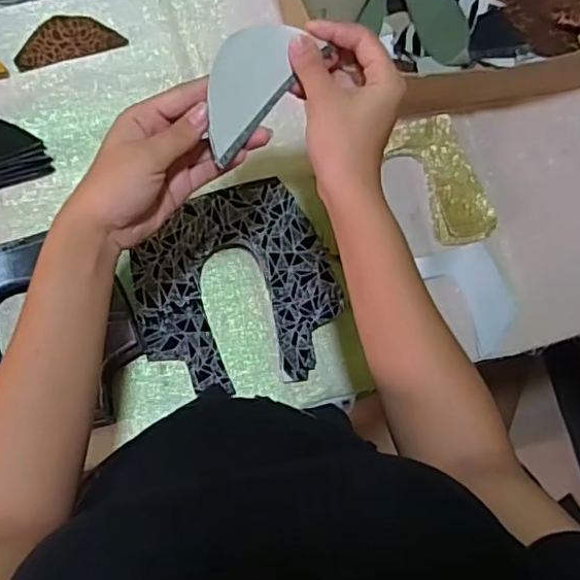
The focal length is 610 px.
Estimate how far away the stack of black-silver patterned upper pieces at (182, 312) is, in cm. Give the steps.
Opposite edges: (230, 186), (230, 393)
True size ≈ 20.0 cm
Apparent size = 393 - 186 = 207 px
Depth = focal length * true size / apparent size = 610 * 20.0 / 207 = 58.9 cm
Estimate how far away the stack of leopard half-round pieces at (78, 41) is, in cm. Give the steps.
Opposite edges: (15, 66), (127, 38)
True size ≈ 11.4 cm
Apparent size = sqrt((127 - 15)^2 + (66 - 38)^2) = 115 px
Depth = focal length * true size / apparent size = 610 * 11.4 / 115 = 60.5 cm
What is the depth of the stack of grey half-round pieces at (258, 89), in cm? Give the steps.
Opposite edges: (309, 34), (212, 154)
True size ≈ 10.0 cm
Apparent size = sqrt((309 - 212)^2 + (154 - 34)^2) = 154 px
Depth = focal length * true size / apparent size = 610 * 10.0 / 154 = 39.6 cm
